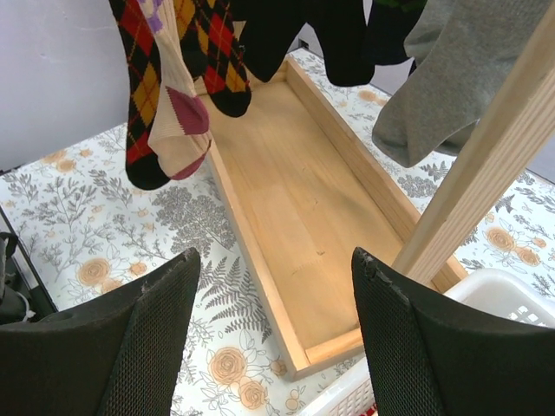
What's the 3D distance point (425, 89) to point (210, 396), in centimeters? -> Roughly 38.0 cm in a straight line.
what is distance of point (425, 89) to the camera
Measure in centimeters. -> 32.4 cm from the camera.
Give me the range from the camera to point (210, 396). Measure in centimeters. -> 35.8 cm, roughly.
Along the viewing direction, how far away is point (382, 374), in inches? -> Roughly 4.1 in.
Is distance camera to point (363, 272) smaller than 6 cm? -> no
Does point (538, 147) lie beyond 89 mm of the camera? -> yes
